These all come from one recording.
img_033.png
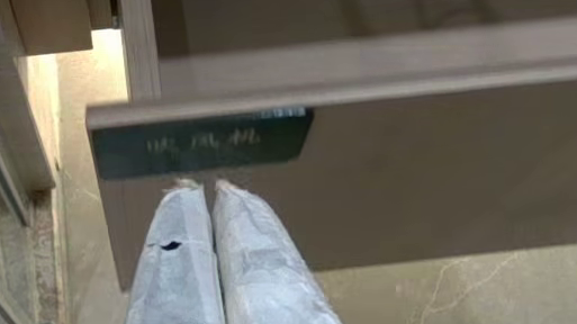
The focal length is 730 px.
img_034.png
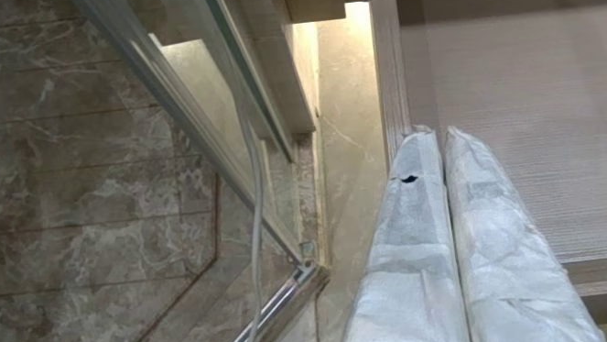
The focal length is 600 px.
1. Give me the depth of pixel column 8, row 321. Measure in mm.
738 millimeters
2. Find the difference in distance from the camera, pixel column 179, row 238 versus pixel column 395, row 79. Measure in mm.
349 millimeters
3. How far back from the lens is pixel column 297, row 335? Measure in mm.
706 millimeters
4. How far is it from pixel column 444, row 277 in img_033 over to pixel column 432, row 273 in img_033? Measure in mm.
14 millimeters
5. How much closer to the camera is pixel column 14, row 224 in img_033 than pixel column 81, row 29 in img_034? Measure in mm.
147 millimeters
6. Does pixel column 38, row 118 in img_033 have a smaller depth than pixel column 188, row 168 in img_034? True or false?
true
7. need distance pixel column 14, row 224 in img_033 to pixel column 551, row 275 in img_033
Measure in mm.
558 millimeters
